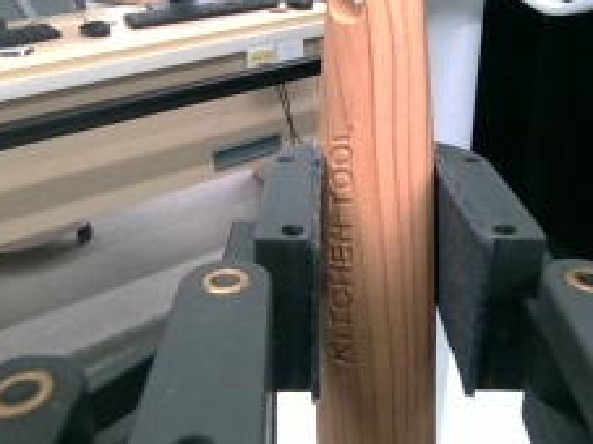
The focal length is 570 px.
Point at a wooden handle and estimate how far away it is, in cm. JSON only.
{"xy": [377, 406], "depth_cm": 9.2}
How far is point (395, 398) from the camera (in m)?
0.092
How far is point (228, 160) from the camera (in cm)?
158.6
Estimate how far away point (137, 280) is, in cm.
169.3
